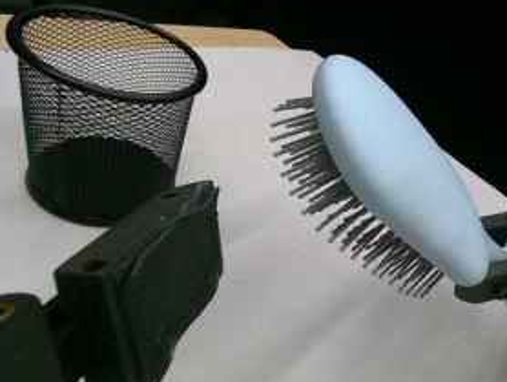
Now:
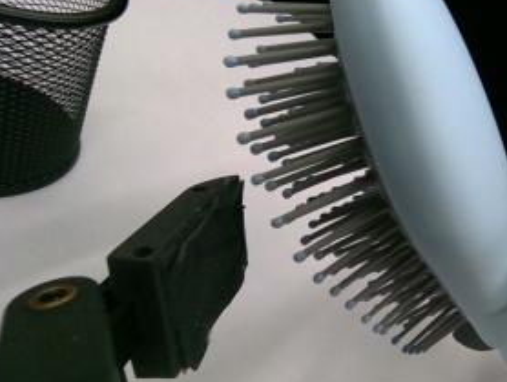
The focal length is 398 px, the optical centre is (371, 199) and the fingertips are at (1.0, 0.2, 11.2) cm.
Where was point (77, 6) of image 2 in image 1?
[170, 88]
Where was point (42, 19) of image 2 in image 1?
[149, 98]
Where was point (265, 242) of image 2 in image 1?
[312, 245]
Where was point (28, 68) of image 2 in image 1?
[140, 132]
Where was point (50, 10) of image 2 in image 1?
[153, 91]
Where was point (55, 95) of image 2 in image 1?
[156, 150]
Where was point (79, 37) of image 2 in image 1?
[172, 108]
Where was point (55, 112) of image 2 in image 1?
[156, 163]
